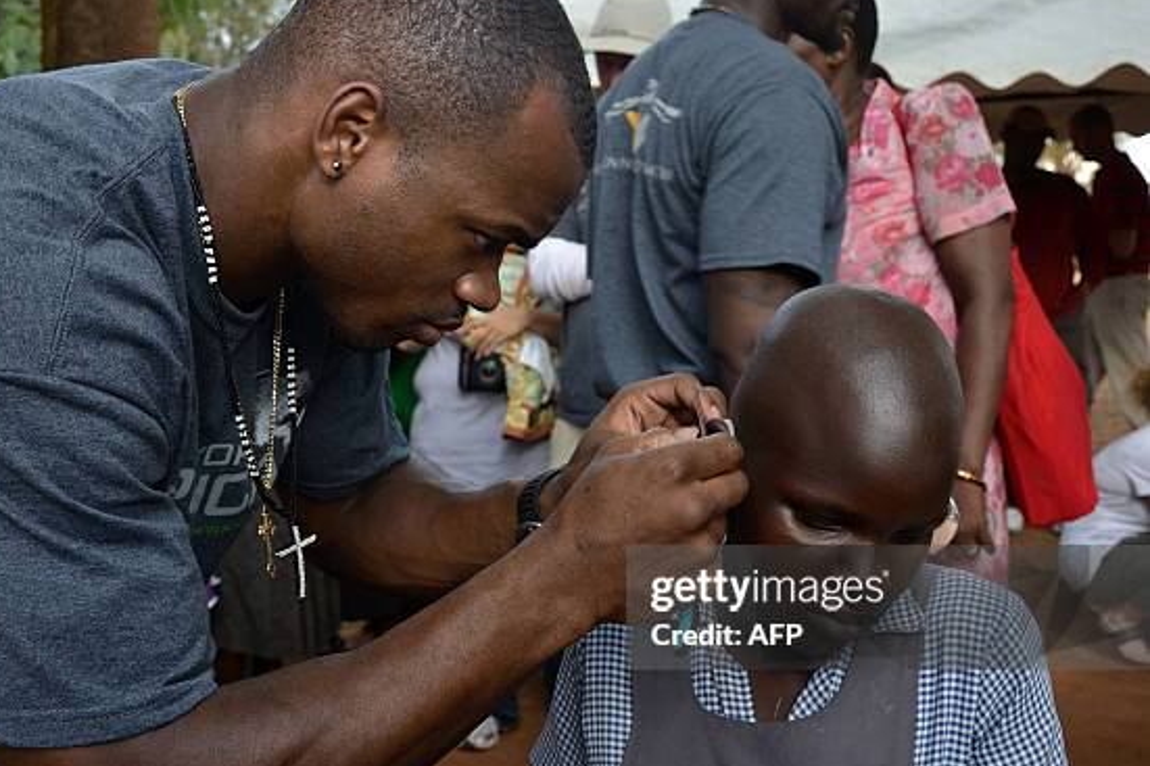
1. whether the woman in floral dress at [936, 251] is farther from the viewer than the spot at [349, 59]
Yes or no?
yes
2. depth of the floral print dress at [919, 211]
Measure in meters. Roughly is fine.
3.2
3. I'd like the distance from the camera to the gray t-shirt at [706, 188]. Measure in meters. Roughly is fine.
2.9
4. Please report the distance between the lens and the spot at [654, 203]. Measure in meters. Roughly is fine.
3.0
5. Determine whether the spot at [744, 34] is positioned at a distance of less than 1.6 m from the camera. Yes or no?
no
